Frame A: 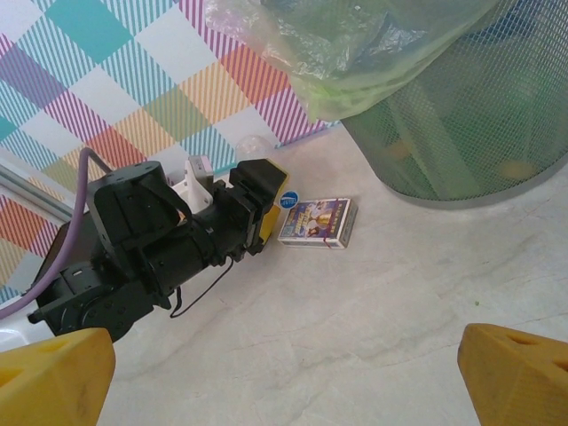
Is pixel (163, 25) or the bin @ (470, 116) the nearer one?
I'd say the bin @ (470, 116).
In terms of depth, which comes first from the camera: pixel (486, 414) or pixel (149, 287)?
Pixel (486, 414), it seems.
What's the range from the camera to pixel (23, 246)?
Approximately 78.3cm.
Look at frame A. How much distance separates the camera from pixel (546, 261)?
About 28.1cm from the camera.
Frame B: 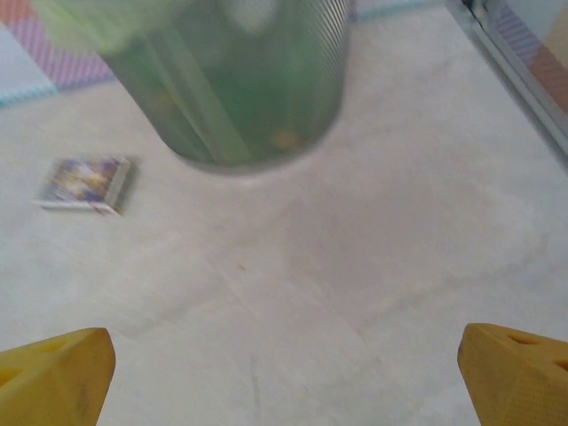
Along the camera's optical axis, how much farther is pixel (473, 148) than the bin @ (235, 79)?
It's 8.2cm deeper.
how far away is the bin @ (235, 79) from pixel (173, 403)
Roughly 24.0cm in a straight line.
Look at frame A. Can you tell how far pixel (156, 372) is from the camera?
The camera is 45.0cm from pixel (156, 372).
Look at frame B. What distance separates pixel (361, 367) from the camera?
25.0cm or so.
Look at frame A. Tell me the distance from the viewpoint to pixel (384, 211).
About 39.8cm from the camera.
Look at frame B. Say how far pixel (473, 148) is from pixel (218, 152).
Just about 24.0cm.
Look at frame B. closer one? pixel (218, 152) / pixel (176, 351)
It's pixel (176, 351).
